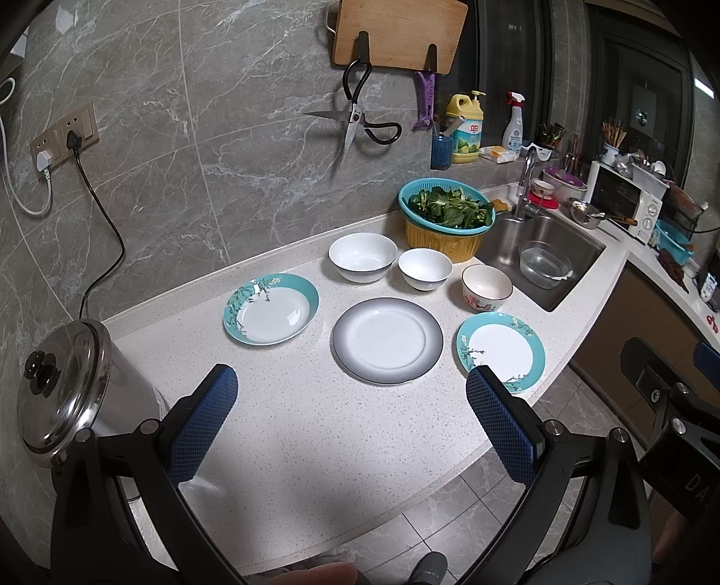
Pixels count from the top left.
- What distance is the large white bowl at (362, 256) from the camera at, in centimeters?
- 69.6 cm
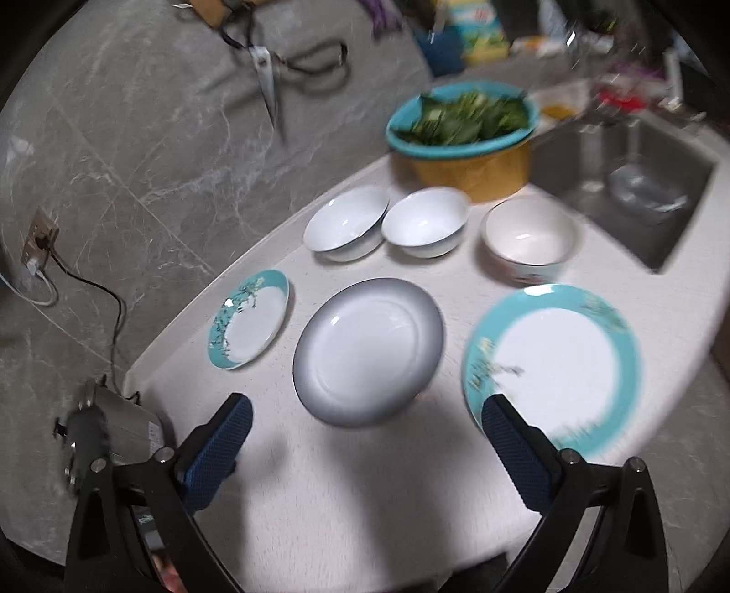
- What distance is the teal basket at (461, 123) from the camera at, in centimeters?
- 30.8 cm
